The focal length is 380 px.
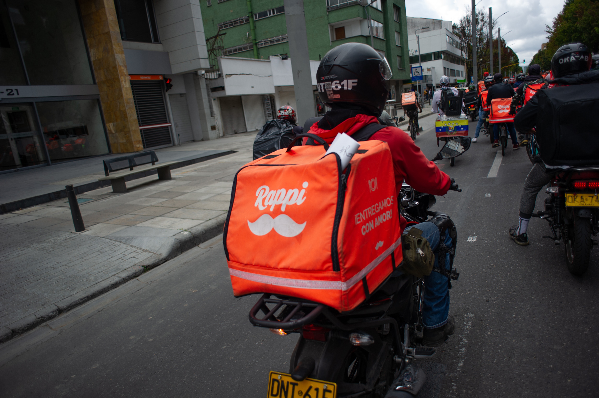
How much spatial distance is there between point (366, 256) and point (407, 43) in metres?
52.2

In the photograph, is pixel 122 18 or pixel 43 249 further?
pixel 122 18

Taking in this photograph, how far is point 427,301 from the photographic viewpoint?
2.35m

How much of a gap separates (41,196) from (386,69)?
9.53 metres

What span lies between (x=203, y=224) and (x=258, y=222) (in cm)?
487

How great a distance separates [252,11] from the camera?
40.7 meters

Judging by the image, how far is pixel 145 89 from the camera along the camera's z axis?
1914 centimetres

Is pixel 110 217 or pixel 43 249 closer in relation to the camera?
pixel 43 249

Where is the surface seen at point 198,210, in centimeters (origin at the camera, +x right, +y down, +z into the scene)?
(-186, 22, 712)

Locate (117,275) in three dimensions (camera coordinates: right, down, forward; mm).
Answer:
(-2266, 957, 4781)

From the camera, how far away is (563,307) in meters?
2.96

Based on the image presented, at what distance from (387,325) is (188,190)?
783cm

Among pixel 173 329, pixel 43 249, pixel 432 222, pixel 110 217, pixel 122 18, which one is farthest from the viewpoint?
pixel 122 18

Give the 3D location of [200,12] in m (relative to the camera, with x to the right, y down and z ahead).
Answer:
(-5.38, -10.19, 21.03)

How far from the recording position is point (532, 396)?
85.5 inches

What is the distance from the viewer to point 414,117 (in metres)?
14.2

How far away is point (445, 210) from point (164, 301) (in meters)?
4.08

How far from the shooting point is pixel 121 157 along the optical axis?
34.2 feet

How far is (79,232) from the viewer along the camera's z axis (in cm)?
634

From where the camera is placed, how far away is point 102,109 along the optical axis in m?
17.0

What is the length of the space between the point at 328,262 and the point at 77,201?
7.59 metres

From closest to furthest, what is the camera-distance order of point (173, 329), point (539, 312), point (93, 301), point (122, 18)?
point (539, 312)
point (173, 329)
point (93, 301)
point (122, 18)

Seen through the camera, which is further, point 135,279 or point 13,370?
point 135,279
